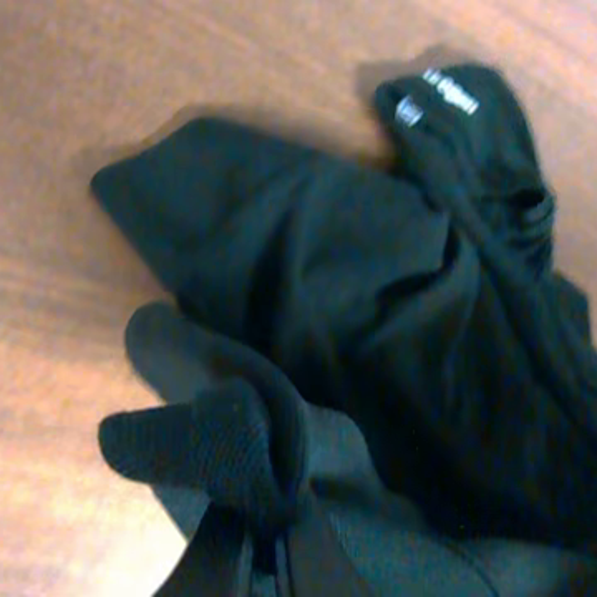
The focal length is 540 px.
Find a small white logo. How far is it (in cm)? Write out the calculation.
Position in the image: (451, 92)
Edges: (426, 70), (474, 111)
Size in pixels = sqrt((474 - 426)^2 + (111 - 70)^2) = 63 px
True size: about 3.9 cm
Distance from the camera = focal length * true size / size in pixels = 540 * 3.9 / 63 = 33.4 cm
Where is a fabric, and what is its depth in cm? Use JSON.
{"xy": [365, 272], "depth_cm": 29.6}
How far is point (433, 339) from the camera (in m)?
0.314
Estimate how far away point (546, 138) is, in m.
0.394
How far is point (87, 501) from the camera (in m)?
0.258
